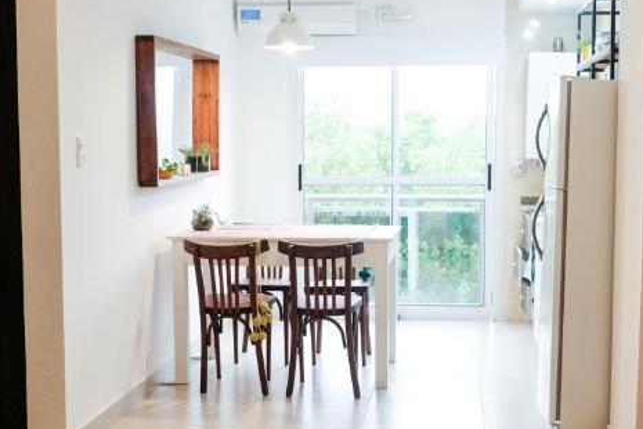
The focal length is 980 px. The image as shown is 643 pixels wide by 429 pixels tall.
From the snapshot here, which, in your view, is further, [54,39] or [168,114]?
[168,114]

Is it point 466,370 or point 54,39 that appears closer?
point 54,39

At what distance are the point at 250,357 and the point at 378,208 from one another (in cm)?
204

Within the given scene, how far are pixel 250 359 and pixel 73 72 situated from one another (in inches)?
96.7

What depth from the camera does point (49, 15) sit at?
4.05 meters

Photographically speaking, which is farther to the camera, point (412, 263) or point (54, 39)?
point (412, 263)

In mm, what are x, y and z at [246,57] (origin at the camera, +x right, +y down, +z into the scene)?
(-561, -1193, 7555)

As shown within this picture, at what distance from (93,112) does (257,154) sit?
126 inches

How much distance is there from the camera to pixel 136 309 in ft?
16.7

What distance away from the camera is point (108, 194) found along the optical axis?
15.4 feet

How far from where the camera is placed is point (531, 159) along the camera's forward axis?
7172 millimetres

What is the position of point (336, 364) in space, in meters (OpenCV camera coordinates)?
(0.10, 0.91, 5.93)

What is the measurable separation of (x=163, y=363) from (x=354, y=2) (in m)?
3.14

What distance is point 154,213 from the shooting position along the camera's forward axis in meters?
5.42

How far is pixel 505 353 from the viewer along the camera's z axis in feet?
20.5

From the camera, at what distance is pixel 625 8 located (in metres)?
3.85

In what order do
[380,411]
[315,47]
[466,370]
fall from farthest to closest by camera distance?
[315,47]
[466,370]
[380,411]

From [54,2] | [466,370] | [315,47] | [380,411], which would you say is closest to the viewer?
[54,2]

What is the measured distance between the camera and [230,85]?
7.30 metres

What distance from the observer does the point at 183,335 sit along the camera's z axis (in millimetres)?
5382

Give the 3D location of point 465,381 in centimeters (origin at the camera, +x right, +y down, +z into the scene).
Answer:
(81, 94, 548)

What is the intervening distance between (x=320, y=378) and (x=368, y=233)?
878 millimetres

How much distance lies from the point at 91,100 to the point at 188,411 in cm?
160
